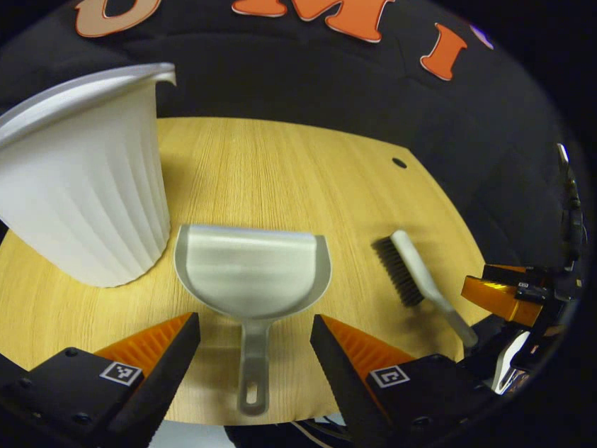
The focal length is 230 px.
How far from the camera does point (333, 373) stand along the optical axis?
0.094 meters

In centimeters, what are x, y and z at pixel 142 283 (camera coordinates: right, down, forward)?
(-17.4, 7.7, 20.4)

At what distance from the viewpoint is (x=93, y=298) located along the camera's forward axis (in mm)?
169

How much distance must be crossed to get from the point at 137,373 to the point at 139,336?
0.042 metres

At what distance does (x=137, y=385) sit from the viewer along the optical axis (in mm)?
47

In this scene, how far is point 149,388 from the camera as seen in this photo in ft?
0.165

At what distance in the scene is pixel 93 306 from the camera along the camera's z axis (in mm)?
163

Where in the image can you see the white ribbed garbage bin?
(82, 176)

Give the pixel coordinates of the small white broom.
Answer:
(419,280)

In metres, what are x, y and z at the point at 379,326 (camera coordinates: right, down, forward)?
(0.116, 0.150, 0.260)

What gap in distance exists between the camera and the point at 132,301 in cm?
18.7

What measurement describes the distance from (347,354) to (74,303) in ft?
0.974

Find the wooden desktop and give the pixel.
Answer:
(280, 176)

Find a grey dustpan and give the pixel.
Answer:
(252, 269)

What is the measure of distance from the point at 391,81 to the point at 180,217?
0.554 metres

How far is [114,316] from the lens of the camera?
16.8 centimetres

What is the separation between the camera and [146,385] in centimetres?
5.1
